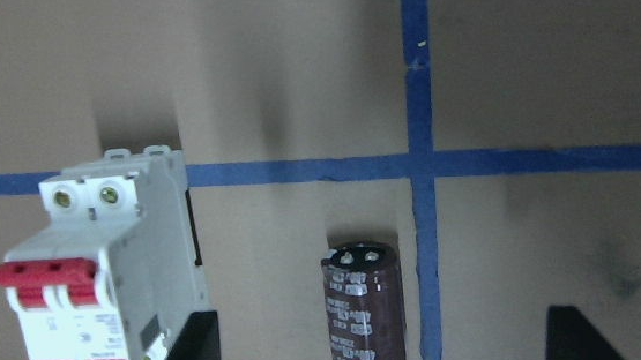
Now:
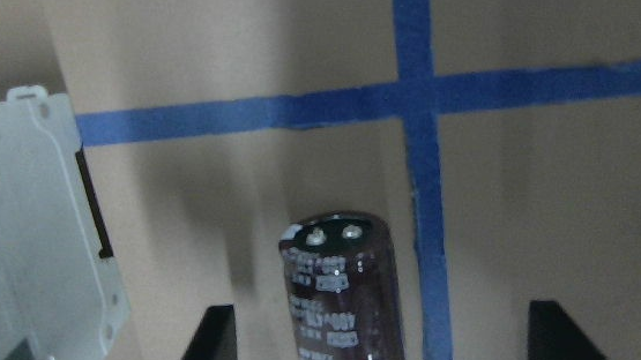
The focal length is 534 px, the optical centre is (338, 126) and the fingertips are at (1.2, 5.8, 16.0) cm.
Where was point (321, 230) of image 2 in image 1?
[350, 253]
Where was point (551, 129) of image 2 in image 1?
[515, 191]
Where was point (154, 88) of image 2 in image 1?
[240, 150]
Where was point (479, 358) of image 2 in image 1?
[462, 355]
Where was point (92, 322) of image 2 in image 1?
[188, 309]
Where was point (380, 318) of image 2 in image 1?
[388, 317]
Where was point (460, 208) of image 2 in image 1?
[450, 243]
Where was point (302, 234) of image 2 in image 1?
[337, 256]
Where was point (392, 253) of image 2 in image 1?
[399, 272]
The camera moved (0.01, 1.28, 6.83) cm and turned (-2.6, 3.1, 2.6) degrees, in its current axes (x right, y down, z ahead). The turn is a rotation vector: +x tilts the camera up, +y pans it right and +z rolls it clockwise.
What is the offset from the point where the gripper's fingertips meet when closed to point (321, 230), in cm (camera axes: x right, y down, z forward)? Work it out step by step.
Same point in image 1: (350, 253)
Lens distortion: small
Without the rotation = (350, 253) rotated by (2.6, -3.1, -2.6) degrees = (326, 228)
Parallax in x = 326 - 321 = 5 px, too small to triangulate
Estimated depth ≈ 15.1 cm
Right of the camera = (x - centre x) * depth / focal length = (321 - 338) * 15.1 / 534 = -0.5 cm
Down from the camera = (y - centre y) * depth / focal length = (230 - 126) * 15.1 / 534 = 2.9 cm
From the fingertips = (right, down, depth) - fingertips = (-0.5, 2.9, 15.1) - (1.2, 5.8, 16.0) = (-1.7, -2.9, -0.9) cm
If I closed now, would that point be between the fingertips? no
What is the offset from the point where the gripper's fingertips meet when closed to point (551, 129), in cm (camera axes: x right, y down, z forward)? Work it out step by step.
Same point in image 1: (515, 191)
Lens distortion: small
Without the rotation = (515, 191) rotated by (2.6, -3.1, -2.6) degrees = (485, 158)
Parallax in x = 485 - 551 = -66 px
Pixels from centre = 485 - 338 = 147 px
Depth = (focal length * move right - pixels from centre * move ahead) / parallax = (534 * 0.01 - 147 * 6.83) / (-66) = (5.34 - 1004.01) / (-66) = -998.67 / (-66) = 15.1 cm
Right of the camera = (x - centre x) * depth / focal length = (551 - 338) * 15.1 / 534 = 6.0 cm
Down from the camera = (y - centre y) * depth / focal length = (129 - 126) * 15.1 / 534 = 0.1 cm
From the fingertips = (right, down, depth) - fingertips = (6.0, 0.1, 15.1) - (1.2, 5.8, 16.0) = (4.8, -5.7, -0.9) cm
If I closed now, would that point be between the fingertips? no
